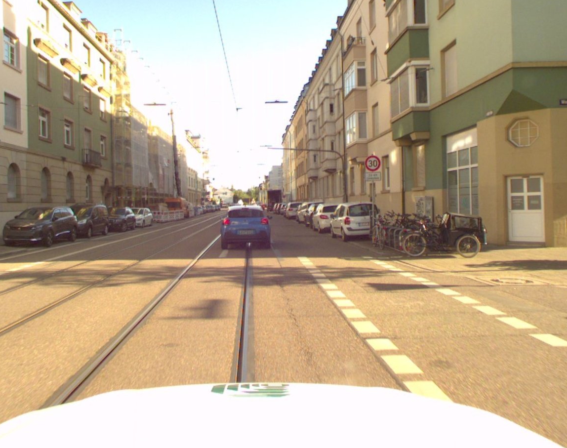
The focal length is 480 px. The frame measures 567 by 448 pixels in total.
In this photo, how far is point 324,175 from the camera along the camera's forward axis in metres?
49.6

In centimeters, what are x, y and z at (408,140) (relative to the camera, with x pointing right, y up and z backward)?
(575, 392, -2289)

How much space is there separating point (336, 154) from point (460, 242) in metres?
30.4

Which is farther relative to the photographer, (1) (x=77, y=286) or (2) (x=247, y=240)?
(2) (x=247, y=240)

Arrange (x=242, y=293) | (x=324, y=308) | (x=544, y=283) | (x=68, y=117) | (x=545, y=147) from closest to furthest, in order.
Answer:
(x=324, y=308) → (x=242, y=293) → (x=544, y=283) → (x=545, y=147) → (x=68, y=117)

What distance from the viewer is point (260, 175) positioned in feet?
248

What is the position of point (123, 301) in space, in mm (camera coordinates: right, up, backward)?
(-2545, -1206, -7447)

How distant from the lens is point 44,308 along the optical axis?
23.4ft

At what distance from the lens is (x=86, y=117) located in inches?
1371

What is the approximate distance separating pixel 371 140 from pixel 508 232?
16.1 meters

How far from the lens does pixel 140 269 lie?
36.1 feet

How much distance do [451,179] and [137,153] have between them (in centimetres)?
3165

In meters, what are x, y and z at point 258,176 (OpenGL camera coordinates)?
(-4.20, 7.56, -75.52)

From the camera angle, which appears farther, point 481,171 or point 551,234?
point 481,171

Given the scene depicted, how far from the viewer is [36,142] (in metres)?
26.4

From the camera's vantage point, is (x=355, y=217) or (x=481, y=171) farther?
(x=355, y=217)

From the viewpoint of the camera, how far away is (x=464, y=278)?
30.9ft

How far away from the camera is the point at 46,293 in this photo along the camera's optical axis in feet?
26.6

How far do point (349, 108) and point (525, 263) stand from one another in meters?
22.7

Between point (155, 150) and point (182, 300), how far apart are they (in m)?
52.2

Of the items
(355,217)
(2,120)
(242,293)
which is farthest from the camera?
(2,120)

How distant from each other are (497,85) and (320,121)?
36906 millimetres

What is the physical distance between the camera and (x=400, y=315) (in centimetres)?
642
